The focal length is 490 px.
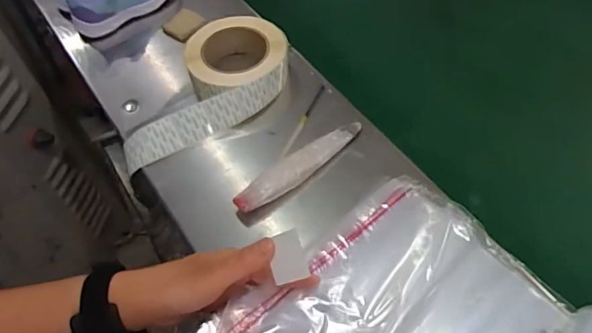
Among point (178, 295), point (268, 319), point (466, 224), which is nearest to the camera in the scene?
point (178, 295)

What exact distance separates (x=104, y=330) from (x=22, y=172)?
604mm

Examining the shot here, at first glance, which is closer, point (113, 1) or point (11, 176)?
point (113, 1)

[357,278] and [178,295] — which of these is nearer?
[178,295]

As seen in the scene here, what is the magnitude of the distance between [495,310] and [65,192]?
862mm

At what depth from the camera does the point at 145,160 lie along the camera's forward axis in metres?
0.539

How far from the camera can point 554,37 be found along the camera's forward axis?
0.648 meters

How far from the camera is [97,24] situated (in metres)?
0.655

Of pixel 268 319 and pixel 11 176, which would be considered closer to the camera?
pixel 268 319

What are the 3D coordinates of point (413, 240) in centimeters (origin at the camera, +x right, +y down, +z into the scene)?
(10.7, 6.8, 44.6)

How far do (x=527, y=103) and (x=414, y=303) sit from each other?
33.1 cm

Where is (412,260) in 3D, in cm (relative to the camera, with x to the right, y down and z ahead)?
(10.4, 8.4, 43.7)

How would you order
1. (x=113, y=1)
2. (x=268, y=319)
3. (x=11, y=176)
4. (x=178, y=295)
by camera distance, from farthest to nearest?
(x=11, y=176), (x=113, y=1), (x=268, y=319), (x=178, y=295)

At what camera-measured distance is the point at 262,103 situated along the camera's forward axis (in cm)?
56.7

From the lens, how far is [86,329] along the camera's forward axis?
37.0 centimetres

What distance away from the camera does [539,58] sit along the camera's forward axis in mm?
632

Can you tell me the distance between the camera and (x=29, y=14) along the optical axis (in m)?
1.587

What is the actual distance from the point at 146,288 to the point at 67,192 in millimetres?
721

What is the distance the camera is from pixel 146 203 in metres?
1.277

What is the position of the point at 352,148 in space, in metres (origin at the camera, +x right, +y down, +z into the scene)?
(0.063, -0.021, 0.546)

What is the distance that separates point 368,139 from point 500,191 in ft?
0.560

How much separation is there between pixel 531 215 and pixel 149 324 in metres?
0.431

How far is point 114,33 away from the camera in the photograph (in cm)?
67.5
